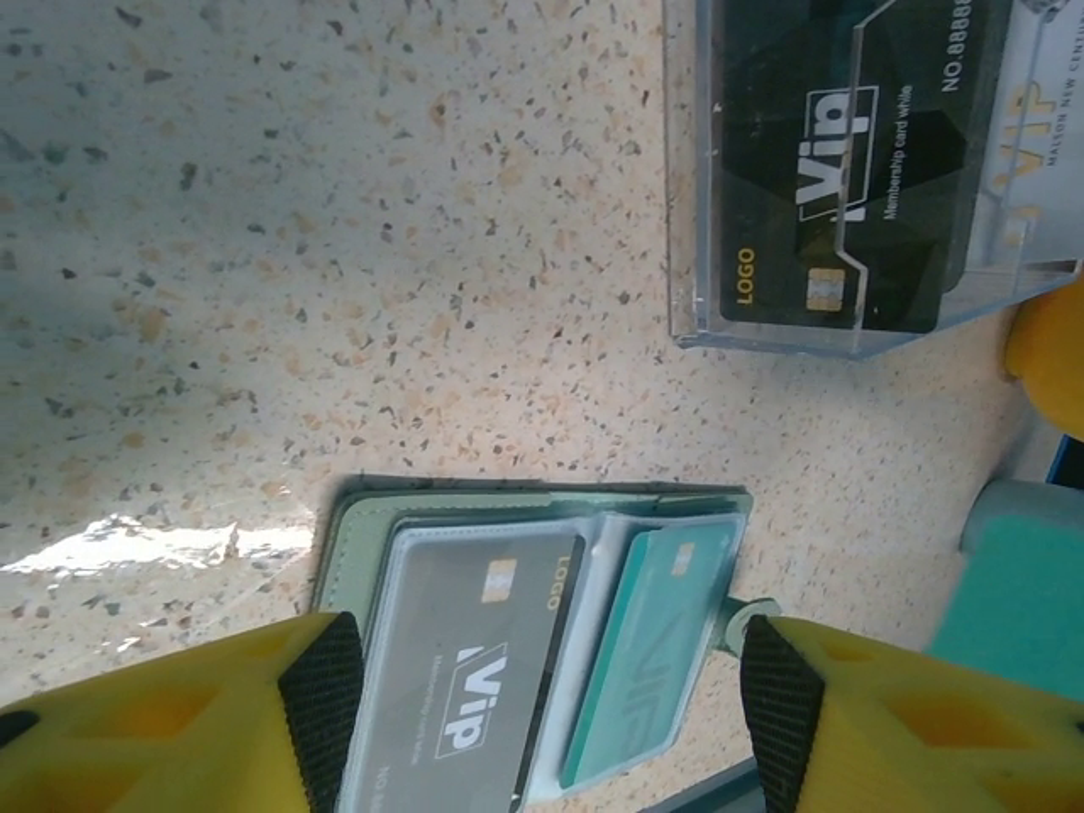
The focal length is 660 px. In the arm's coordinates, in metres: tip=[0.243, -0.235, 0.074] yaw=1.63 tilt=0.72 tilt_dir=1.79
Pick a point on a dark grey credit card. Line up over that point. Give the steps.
Dark grey credit card: at (471, 602)
Where the gripper would land: (364, 495)
Offset right in the image ≈ 0.021 m
Offset up in the image ≈ -0.034 m
Image right, in the arm's axes = (cos(yaw), sin(yaw)) = (cos(1.63), sin(1.63)) = (-0.059, 0.998)
Image up, in the arm's axes = (-sin(yaw), cos(yaw)) = (-0.998, -0.059)
Move = offset right * image right + offset up * image up = 0.021 * (-0.059, 0.998) + (-0.034) * (-0.998, -0.059) = (0.033, 0.023) m
Target = tip + move = (0.243, -0.235) + (0.033, 0.023) = (0.276, -0.212) m
Length of the move = sqrt(0.033^2 + 0.023^2) = 0.040 m
Lined up before the move (within 0.02 m)? 0.040 >= 0.02, so no
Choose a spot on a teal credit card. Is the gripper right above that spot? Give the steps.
Teal credit card: at (680, 566)
Where the gripper would land: (364, 495)
Offset right in the image ≈ 0.094 m
Offset up in the image ≈ -0.055 m
Image right, in the arm's axes = (cos(yaw), sin(yaw)) = (cos(1.63), sin(1.63)) = (-0.059, 0.998)
Image up, in the arm's axes = (-sin(yaw), cos(yaw)) = (-0.998, -0.059)
Move = offset right * image right + offset up * image up = 0.094 * (-0.059, 0.998) + (-0.055) * (-0.998, -0.059) = (0.049, 0.097) m
Target = tip + move = (0.243, -0.235) + (0.049, 0.097) = (0.292, -0.138) m
Length of the move = sqrt(0.049^2 + 0.097^2) = 0.109 m
Lined up (within 0.02 m)? 0.109 >= 0.02, so no
